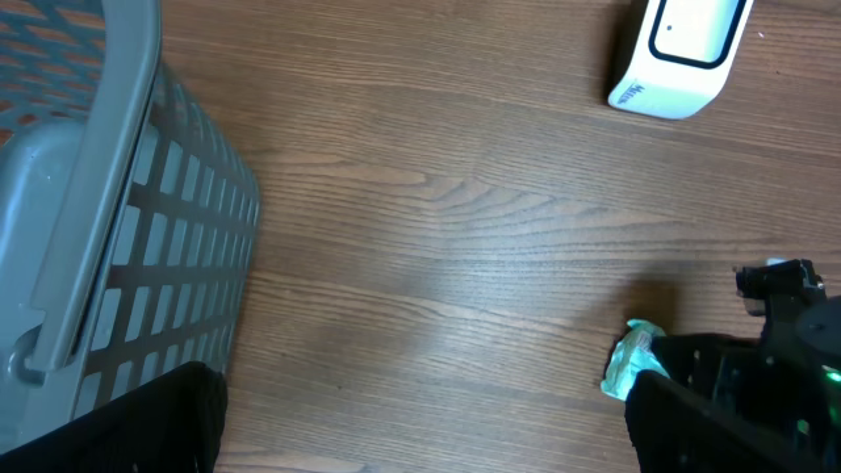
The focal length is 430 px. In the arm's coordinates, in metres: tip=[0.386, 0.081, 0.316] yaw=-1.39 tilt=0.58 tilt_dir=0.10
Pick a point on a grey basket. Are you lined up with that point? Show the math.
Grey basket: pixel (100, 87)
Spot straight below the gripper: (405, 311)
Offset right in the image ≈ -0.103 m
Offset up in the image ≈ 0.086 m
Image right, in the arm's axes = (cos(yaw), sin(yaw)) = (cos(-1.39), sin(-1.39)) = (0.180, -0.984)
Image up, in the arm's axes = (-sin(yaw), cos(yaw)) = (0.984, 0.180)
Move = offset right × image right + offset up × image up = -0.103 × (0.180, -0.984) + 0.086 × (0.984, 0.180) = (0.066, 0.117) m
New position = tip + move = (0.386, 0.081) + (0.066, 0.117) = (0.452, 0.198) m
Distance to move = √(0.066² + 0.117²) = 0.134 m
Lined up (within 0.02 m)? 0.134 ≥ 0.02, so no
